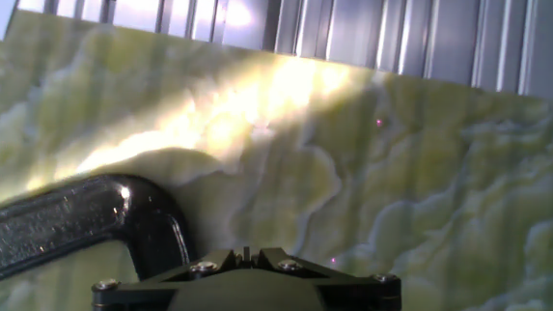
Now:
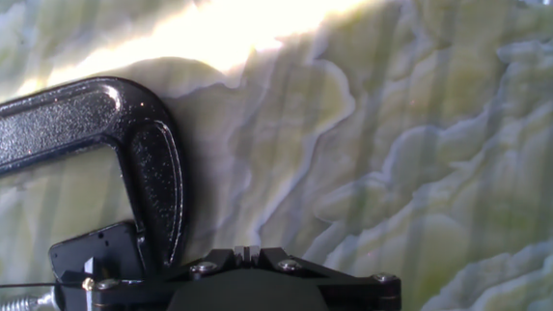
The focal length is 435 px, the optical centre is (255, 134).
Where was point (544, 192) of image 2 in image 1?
[503, 253]
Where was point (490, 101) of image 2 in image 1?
[456, 177]
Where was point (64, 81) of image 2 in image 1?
[70, 176]
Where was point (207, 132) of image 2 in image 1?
[210, 217]
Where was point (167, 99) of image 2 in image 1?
[171, 189]
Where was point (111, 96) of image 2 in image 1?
[119, 191]
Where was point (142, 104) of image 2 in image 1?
[149, 198]
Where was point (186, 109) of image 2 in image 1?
[189, 197]
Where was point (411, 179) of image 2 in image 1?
[392, 248]
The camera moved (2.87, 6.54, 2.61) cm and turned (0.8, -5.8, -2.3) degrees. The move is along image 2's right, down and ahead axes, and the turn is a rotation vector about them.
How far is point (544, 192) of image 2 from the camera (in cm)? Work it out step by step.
Match in image 1: (503, 253)
Lens distortion: small
With the camera's turn undone = (503, 253) rotated by (-0.8, 5.8, 2.3) degrees = (561, 279)
Parallax in y = 279 - 192 = 87 px
Pixels from centre = 279 - 134 = 145 px
Depth = (focal length * move down - pixels from centre * move ahead) / parallax = (435 * 6.54 - 145 * 2.61) / 87 = (2844.9 - 378.45) / 87 = 2466.45 / 87 = 28.3 cm
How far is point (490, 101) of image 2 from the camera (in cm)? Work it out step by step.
Match in image 1: (456, 177)
Lens distortion: small
With the camera's turn undone = (456, 177) rotated by (-0.8, 5.8, 2.3) degrees = (510, 195)
Parallax in y = 195 - 101 = 94 px
Pixels from centre = 195 - 134 = 61 px
Depth = (focal length * move down - pixels from centre * move ahead) / parallax = (435 * 6.54 - 61 * 2.61) / 94 = (2844.9 - 159.21) / 94 = 2685.69 / 94 = 28.6 cm
